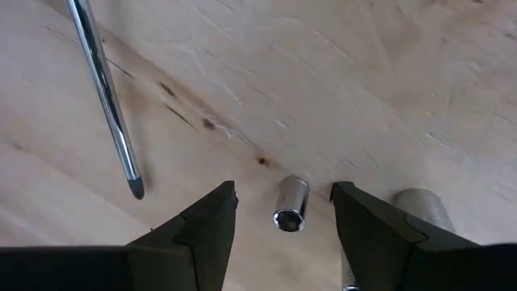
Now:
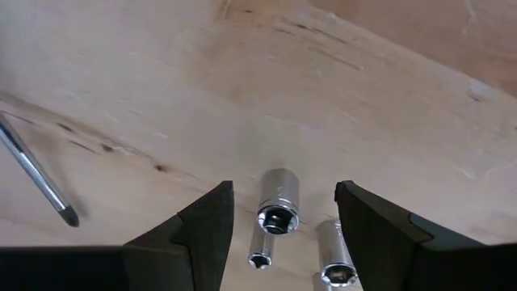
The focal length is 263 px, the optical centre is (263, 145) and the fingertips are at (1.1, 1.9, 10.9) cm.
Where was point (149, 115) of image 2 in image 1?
[277, 98]
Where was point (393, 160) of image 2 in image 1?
out of view
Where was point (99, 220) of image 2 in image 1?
[163, 196]
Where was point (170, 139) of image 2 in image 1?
[291, 132]
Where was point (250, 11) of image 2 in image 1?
[482, 2]
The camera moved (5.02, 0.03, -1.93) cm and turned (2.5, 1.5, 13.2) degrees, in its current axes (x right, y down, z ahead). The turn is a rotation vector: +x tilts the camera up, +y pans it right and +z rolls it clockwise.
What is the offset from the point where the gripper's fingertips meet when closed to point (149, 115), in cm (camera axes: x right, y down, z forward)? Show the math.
Match in image 1: (277, 98)
Lens distortion: small
Corrected for the turn = (277, 98) rotated by (-2.5, -1.5, -13.2) degrees = (260, 109)
Parallax in x = 260 - 149 = 111 px
Pixels from centre = 260 - 263 = -3 px
Depth = (focal length * move right - pixels from centre * move ahead) / parallax = (263 * 5.02 - (-3) * (-1.93)) / 111 = (1320.26 - 5.79) / 111 = 1314.47 / 111 = 11.8 cm
Right of the camera = (x - centre x) * depth / focal length = (149 - 263) * 11.8 / 263 = -5.1 cm
Down from the camera = (y - centre y) * depth / focal length = (115 - 145) * 11.8 / 263 = -1.3 cm
Offset = (right, down, depth) - fingertips = (-5.1, -1.3, 11.8) - (1.1, 1.9, 10.9) = (-6.2, -3.2, 0.9) cm
Between the fingers? no
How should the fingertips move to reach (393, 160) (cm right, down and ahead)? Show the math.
Match in image 1: out of view, so can't triangulate
Depth ~ 11.3 cm
Right of the camera = (x - centre x) * depth / focal length = (393 - 263) * 11.3 / 263 = 5.6 cm
Down from the camera = (y - centre y) * depth / focal length = (160 - 145) * 11.3 / 263 = 0.6 cm
Offset = (right, down, depth) - fingertips = (5.6, 0.6, 11.3) - (1.1, 1.9, 10.9) = (4.5, -1.3, 0.4) cm
Between the fingers? maybe
